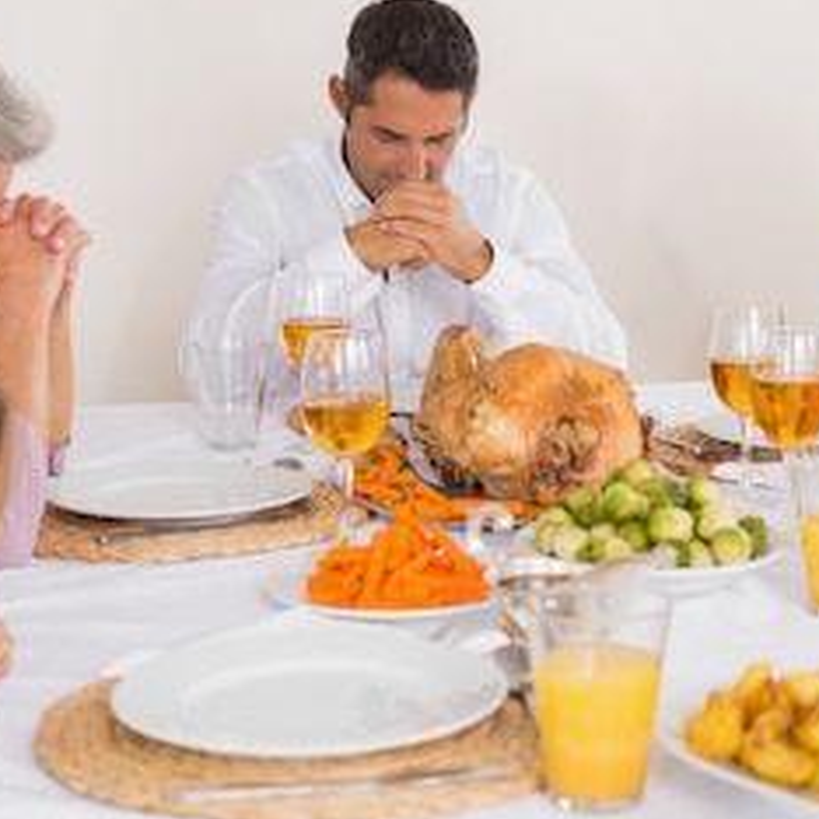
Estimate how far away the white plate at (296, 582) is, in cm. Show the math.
Edge pixels: (269, 577), (482, 611)
True span: about 16.6 cm
Span in pixels = sqrt((482 - 269)^2 + (611 - 577)^2) = 216 px
Focal length: about 1980 px
Depth = focal length * true span / span in pixels = 1980 * 16.6 / 216 = 152.2 cm
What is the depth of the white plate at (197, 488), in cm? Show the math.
Edge pixels: (48, 500), (312, 481)
True span: about 26.7 cm
Span in pixels = sqrt((312 - 48)^2 + (500 - 481)^2) = 265 px
Depth = focal length * true span / span in pixels = 1980 * 26.7 / 265 = 199.5 cm
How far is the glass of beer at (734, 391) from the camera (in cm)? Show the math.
Edge pixels: (760, 306), (742, 487)
True span: about 18.2 cm
Span in pixels = sqrt((760 - 742)^2 + (487 - 306)^2) = 182 px
Depth = focal length * true span / span in pixels = 1980 * 18.2 / 182 = 198.0 cm
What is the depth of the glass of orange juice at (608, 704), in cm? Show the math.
Edge pixels: (605, 573), (588, 810)
True span: about 13.7 cm
Span in pixels = sqrt((605 - 588)^2 + (810 - 573)^2) = 238 px
Depth = focal length * true span / span in pixels = 1980 * 13.7 / 238 = 114.0 cm
